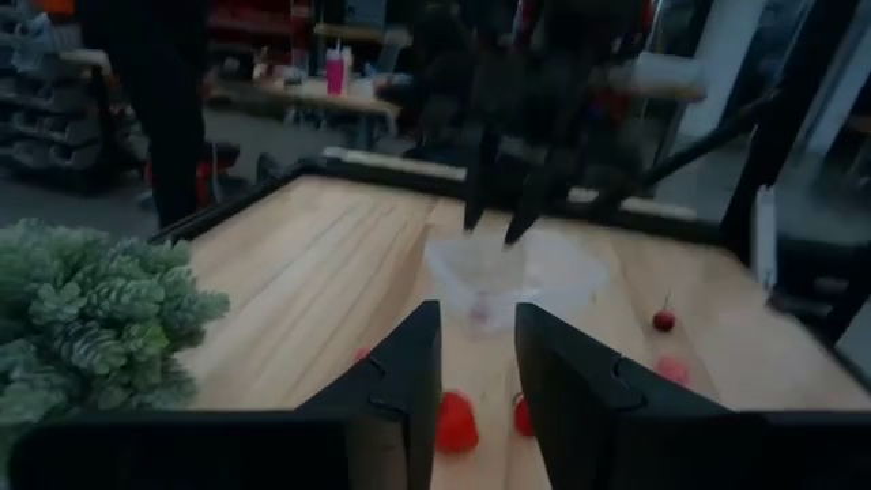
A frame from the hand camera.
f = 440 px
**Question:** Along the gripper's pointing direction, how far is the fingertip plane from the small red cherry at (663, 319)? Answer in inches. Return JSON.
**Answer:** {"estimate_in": 12.7}

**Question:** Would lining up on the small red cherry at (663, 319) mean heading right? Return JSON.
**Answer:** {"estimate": true}

